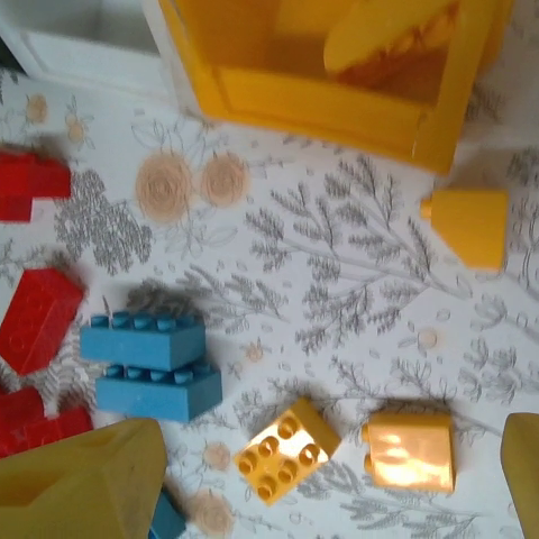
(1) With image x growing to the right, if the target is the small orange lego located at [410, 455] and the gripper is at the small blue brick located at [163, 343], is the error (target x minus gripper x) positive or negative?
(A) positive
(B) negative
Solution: A
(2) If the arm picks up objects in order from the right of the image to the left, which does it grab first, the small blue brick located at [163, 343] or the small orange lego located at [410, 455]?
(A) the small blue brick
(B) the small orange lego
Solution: B
